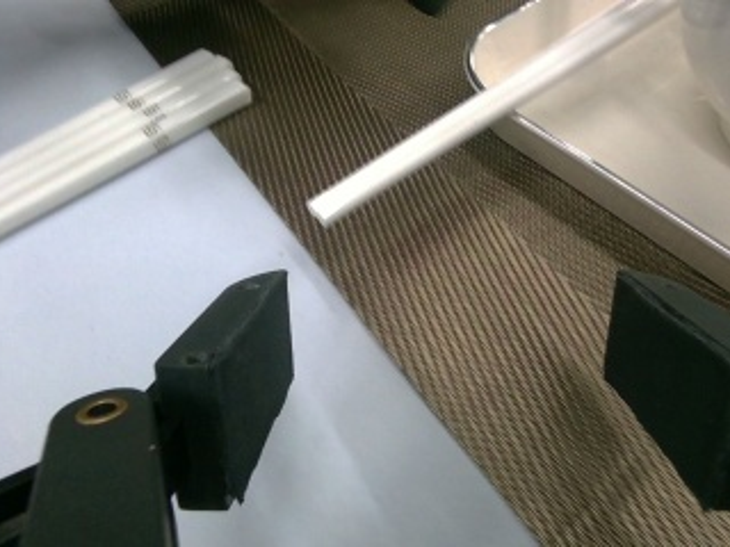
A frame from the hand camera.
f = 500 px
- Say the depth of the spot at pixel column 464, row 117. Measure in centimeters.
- Approx. 12.8 centimeters.
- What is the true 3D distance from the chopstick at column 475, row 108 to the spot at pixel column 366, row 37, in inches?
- Approx. 3.3 inches.
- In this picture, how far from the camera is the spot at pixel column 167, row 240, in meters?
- Approx. 0.147 meters.
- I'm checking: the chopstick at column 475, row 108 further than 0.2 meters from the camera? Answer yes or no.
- No.
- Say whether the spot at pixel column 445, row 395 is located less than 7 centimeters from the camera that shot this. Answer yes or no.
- No.
